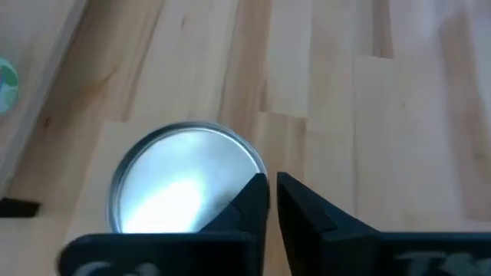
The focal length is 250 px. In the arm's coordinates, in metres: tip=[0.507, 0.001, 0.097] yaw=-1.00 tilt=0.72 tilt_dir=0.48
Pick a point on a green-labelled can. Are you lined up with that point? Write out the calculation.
Green-labelled can: pixel (9, 77)
Where the gripper would land if lowered vertically: (252, 207)
Gap right in the picture ≈ -0.164 m
Gap up in the picture ≈ 0.077 m
Picture right, in the arm's axes = (cos(yaw), sin(yaw)) = (cos(-1.00), sin(-1.00)) = (0.540, -0.841)
Picture up, in the arm's axes = (-sin(yaw), cos(yaw)) = (0.841, 0.540)
Move = gap right × picture right + gap up × picture up = -0.164 × (0.540, -0.841) + 0.077 × (0.841, 0.540) = (-0.024, 0.180) m
New position = tip + move = (0.507, 0.001) + (-0.024, 0.180) = (0.483, 0.181) m
Length of the move = √((-0.024)² + 0.180²) = 0.182 m
Lined up (within 0.02 m)? 0.182 ≥ 0.02, so no
